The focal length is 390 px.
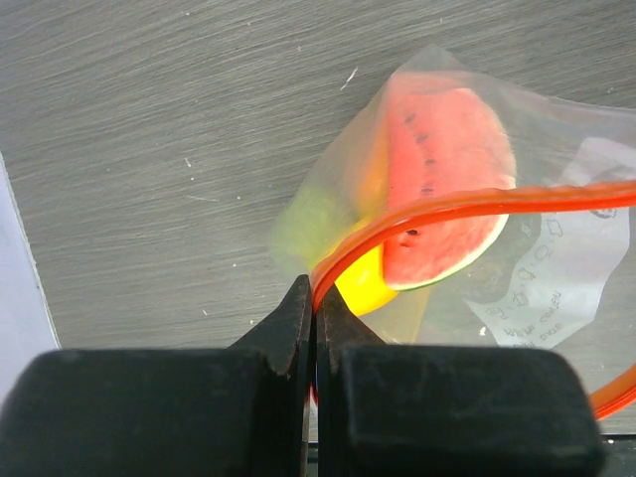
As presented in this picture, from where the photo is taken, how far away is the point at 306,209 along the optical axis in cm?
39.1

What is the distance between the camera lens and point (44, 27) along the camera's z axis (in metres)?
0.419

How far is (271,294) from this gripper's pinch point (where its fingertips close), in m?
0.275

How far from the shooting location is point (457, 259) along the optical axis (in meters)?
0.232

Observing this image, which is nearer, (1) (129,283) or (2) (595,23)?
(2) (595,23)

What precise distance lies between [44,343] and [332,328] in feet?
1.836

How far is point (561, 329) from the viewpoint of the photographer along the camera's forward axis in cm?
35.7

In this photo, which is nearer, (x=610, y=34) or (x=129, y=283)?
(x=610, y=34)

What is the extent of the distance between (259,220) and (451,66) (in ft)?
0.754

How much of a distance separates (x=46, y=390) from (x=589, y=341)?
1.407 ft

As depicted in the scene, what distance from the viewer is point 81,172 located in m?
0.442

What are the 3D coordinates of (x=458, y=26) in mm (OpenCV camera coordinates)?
(120, -183, 330)

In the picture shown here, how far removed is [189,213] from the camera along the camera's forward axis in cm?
42.1

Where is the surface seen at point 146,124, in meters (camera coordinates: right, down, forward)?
(-0.183, -0.123, 0.413)

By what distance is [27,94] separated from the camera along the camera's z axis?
17.31 inches

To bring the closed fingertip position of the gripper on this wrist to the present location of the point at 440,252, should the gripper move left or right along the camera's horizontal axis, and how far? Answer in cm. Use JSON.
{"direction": "right", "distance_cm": 7.6}

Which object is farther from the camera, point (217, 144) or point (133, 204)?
point (133, 204)

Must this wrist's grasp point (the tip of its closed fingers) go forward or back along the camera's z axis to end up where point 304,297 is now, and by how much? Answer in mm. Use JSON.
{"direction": "back", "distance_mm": 29}

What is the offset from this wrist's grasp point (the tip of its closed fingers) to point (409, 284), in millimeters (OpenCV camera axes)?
(58, 10, 86)

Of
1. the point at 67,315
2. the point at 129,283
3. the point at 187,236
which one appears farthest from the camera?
the point at 67,315

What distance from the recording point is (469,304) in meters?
0.376

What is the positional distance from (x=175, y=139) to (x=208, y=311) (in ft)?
0.625

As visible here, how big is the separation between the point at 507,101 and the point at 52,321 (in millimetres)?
575

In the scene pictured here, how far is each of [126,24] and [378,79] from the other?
0.267 metres

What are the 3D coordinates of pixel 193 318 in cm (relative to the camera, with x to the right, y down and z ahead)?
(-14.3, 9.0, 44.5)

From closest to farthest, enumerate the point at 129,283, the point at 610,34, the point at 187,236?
the point at 610,34, the point at 187,236, the point at 129,283

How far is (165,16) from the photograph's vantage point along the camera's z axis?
38.6cm
